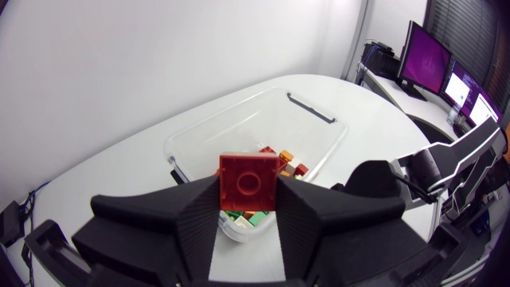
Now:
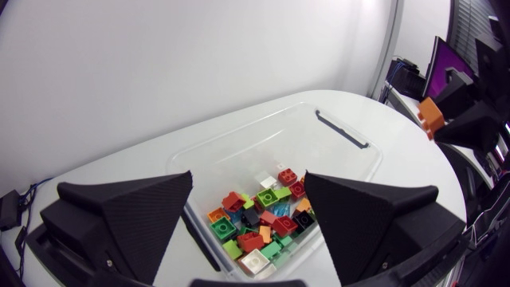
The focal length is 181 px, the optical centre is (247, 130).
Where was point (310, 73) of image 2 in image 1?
[284, 59]
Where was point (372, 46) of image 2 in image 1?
[346, 31]
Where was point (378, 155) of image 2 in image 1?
[344, 127]
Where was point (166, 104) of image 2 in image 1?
[153, 97]
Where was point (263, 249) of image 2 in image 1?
[250, 218]
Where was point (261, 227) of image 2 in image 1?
hidden
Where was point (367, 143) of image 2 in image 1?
[334, 119]
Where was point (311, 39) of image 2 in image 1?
[284, 28]
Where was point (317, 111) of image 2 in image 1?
[288, 93]
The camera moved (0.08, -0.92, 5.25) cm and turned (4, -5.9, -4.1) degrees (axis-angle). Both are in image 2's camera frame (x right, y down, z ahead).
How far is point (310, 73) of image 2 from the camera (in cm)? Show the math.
In image 1: (284, 59)
Lens distortion: small
With the camera's turn undone = (284, 59) rotated by (-4, 5.9, 4.1) degrees = (307, 75)
Disparity in x = 307 - 310 = -3 px, too small to triangulate
Estimated depth ≈ 76.3 cm
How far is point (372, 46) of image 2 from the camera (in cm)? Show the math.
In image 1: (346, 31)
Lens distortion: too large to triangulate
Estimated depth ≈ 99.8 cm
